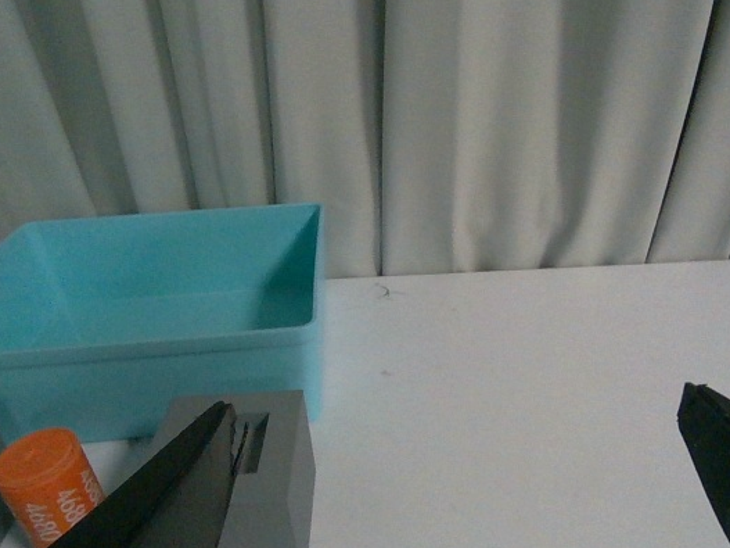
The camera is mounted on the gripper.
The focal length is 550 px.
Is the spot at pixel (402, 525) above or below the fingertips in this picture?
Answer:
below
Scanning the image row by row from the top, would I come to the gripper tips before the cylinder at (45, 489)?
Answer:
yes
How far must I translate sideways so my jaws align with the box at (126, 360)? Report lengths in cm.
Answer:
19.8 centimeters to the left
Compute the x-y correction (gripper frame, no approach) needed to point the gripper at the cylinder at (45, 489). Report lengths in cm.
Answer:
20.9 centimeters to the left; 19.1 centimeters down
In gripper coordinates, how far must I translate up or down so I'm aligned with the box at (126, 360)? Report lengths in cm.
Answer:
17.5 centimeters down
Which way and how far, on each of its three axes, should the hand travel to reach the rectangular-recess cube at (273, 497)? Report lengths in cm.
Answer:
7.2 centimeters to the left; 18.0 centimeters down; 12.3 centimeters forward
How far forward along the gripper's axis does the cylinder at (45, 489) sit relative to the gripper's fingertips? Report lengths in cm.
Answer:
13.7 centimeters
